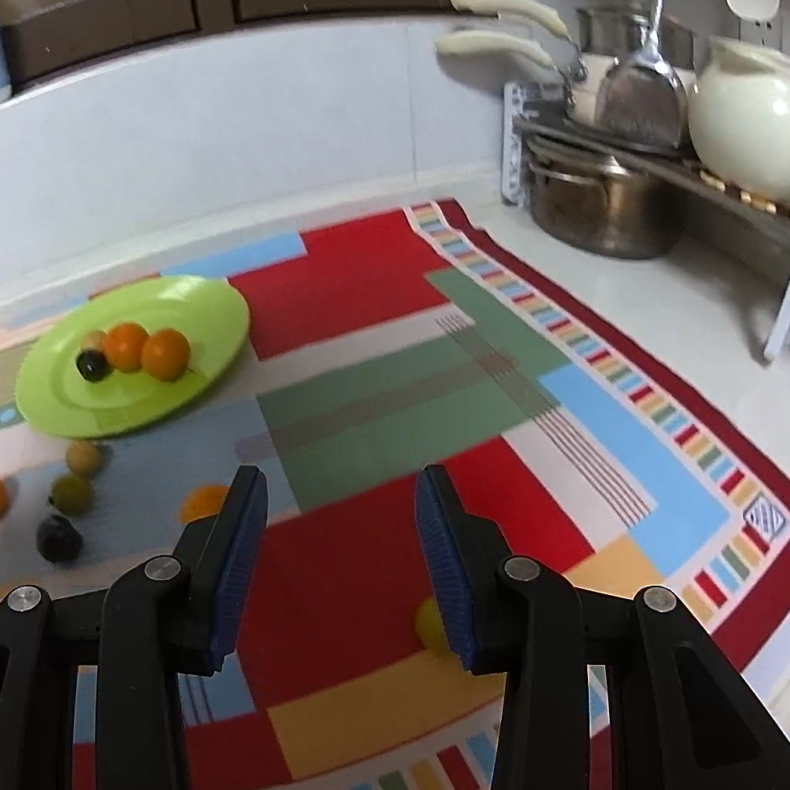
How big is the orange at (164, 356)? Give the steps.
Real size: about 3.9 cm
Edge pixels: (157, 378), (174, 329)
Apparent size = sqrt((174 - 157)^2 + (378 - 329)^2) = 52 px
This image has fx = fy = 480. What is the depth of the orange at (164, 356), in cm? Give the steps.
Distance = focal length * real size / apparent size = 480 * 3.9 / 52 = 36.0 cm
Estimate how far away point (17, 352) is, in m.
0.420
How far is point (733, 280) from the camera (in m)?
0.412
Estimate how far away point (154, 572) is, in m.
0.072
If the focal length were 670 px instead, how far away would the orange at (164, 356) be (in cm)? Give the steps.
Distance = focal length * real size / apparent size = 670 * 3.9 / 52 = 50.2 cm
